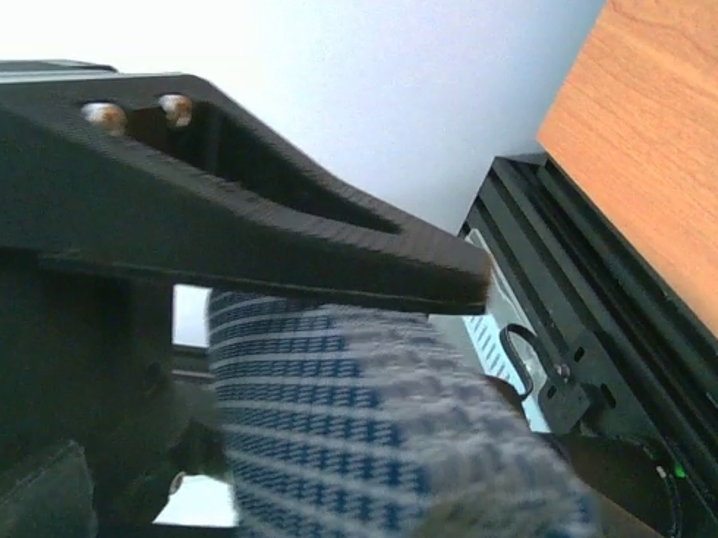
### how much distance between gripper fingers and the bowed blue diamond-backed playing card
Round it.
5 centimetres

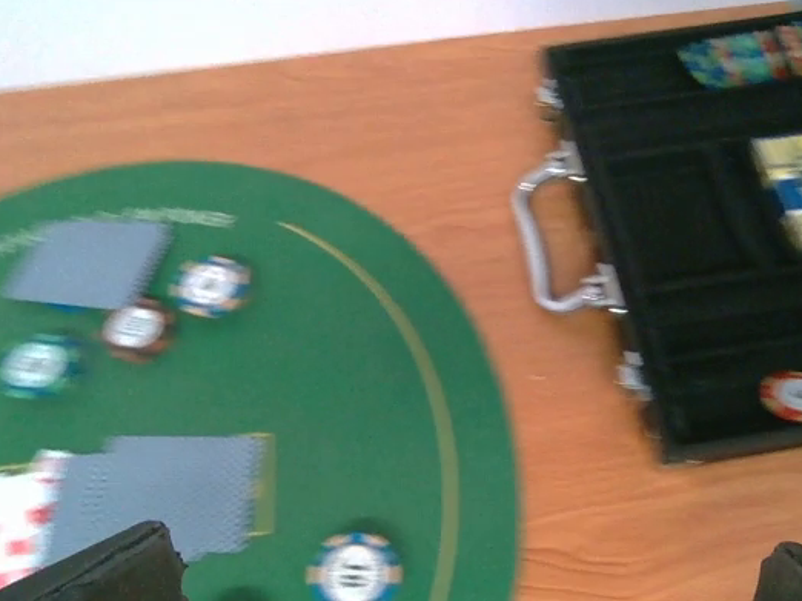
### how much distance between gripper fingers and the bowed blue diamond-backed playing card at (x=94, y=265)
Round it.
39 centimetres

